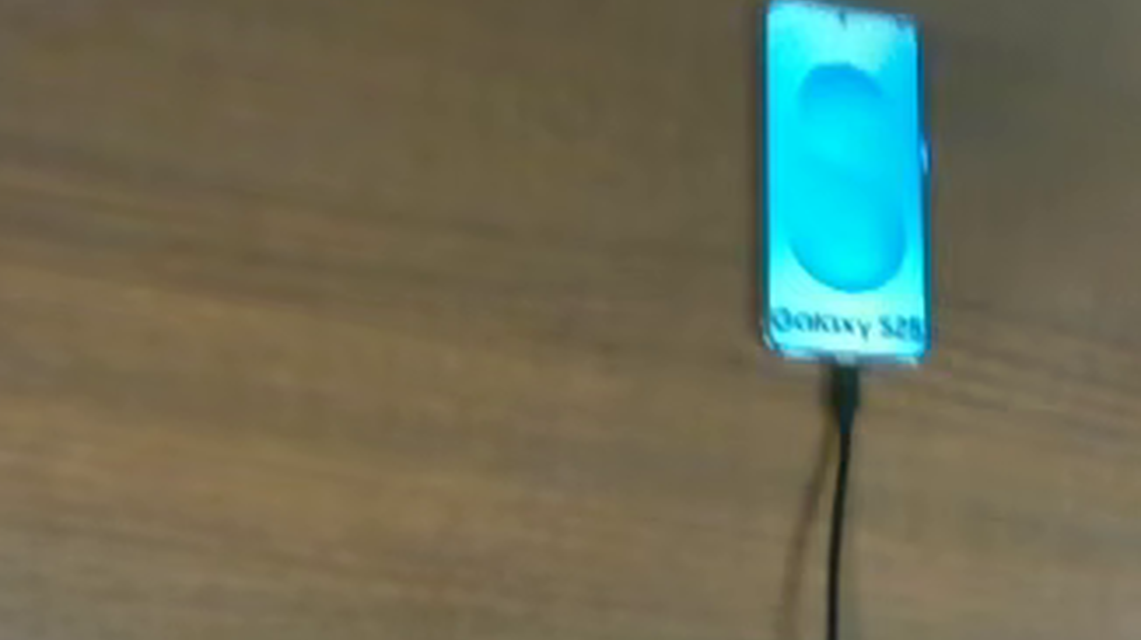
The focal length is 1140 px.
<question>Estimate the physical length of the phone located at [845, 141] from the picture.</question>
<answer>146 mm.</answer>
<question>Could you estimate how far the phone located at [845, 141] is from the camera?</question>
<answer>454 mm.</answer>
